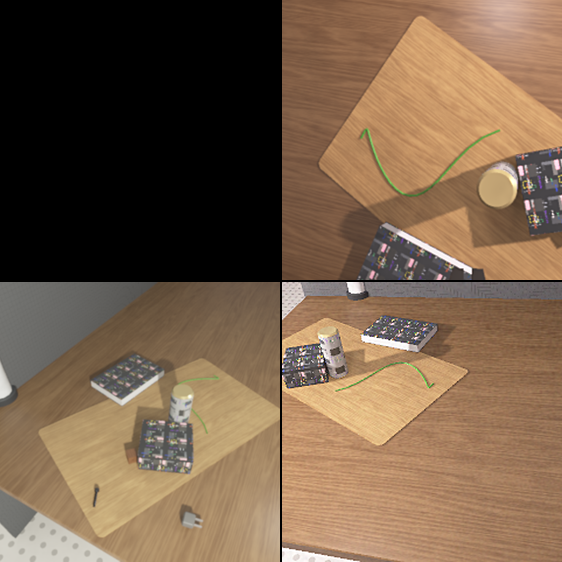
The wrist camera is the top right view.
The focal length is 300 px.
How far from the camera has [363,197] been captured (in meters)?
0.59

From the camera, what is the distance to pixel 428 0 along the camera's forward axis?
553 mm

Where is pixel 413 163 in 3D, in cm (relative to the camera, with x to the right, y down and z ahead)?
(-1.4, 4.4, 56.1)

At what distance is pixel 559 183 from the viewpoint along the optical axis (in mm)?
426

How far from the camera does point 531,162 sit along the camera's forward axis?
1.443 ft

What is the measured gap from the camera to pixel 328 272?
2.041ft

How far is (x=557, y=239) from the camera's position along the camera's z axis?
1.570 feet

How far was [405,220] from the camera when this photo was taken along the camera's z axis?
0.57 m

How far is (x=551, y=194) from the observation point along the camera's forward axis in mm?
430

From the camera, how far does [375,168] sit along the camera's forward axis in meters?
0.58
